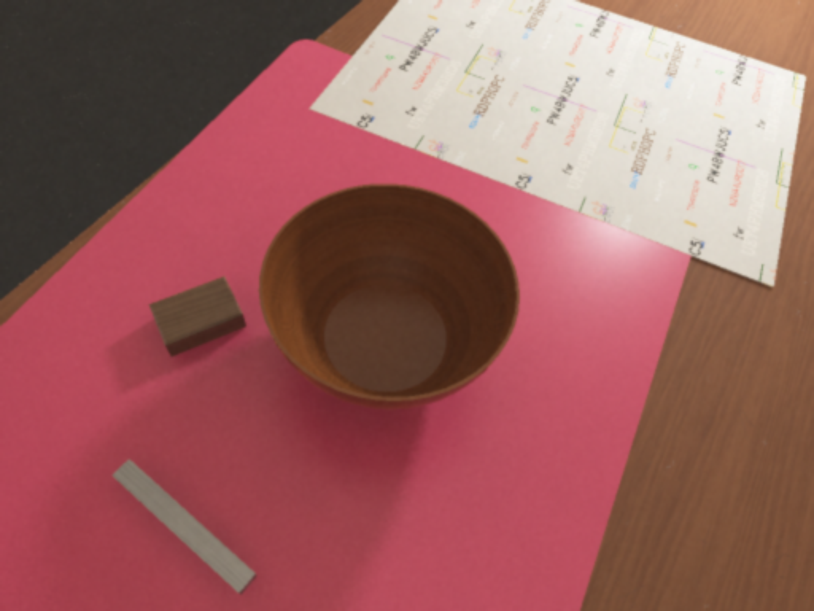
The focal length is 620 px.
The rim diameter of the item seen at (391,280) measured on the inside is 4.3 inches.
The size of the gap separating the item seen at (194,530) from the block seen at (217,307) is 2.0 inches.
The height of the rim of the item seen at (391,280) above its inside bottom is 1.9 inches.
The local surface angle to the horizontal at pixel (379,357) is 0 deg.
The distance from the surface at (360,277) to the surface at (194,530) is 5.5 inches.
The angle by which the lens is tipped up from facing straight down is 32 deg.
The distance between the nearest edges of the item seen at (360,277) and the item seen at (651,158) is 3.5 inches.
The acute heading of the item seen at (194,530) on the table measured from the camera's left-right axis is 37 deg.
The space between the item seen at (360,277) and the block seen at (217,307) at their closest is 1.1 inches.
